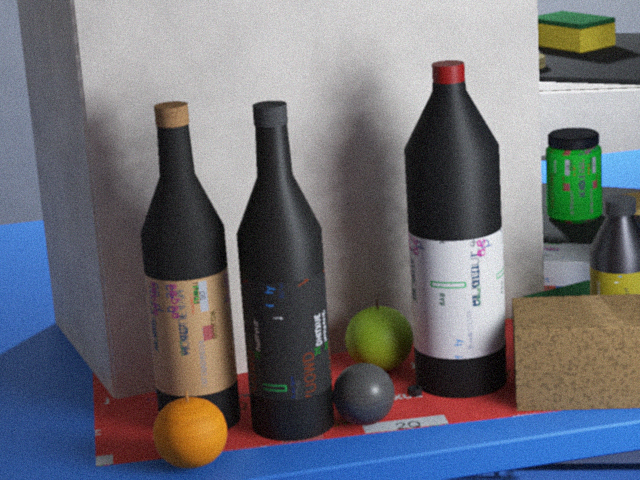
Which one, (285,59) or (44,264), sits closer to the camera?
(285,59)

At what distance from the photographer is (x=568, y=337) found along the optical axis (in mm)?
1453

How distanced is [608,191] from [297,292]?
2.722 ft

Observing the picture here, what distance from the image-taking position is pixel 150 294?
4.756 feet

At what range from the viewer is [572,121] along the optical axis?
296.3 centimetres

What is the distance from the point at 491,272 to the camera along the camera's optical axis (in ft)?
4.895

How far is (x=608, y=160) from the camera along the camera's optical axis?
7.559 feet

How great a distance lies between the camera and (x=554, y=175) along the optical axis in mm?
1990

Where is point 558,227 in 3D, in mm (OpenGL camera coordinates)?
(294, 15, -1990)

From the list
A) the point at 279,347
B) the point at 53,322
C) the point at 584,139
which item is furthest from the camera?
the point at 584,139

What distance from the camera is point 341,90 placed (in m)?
1.577

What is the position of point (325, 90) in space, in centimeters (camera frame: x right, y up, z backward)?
(0.5, 14.5, -157.0)

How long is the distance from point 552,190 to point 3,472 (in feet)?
2.788

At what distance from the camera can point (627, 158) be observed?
7.571 feet

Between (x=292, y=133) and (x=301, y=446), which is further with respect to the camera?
(x=292, y=133)

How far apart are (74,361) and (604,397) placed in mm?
555

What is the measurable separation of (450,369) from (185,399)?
0.262m
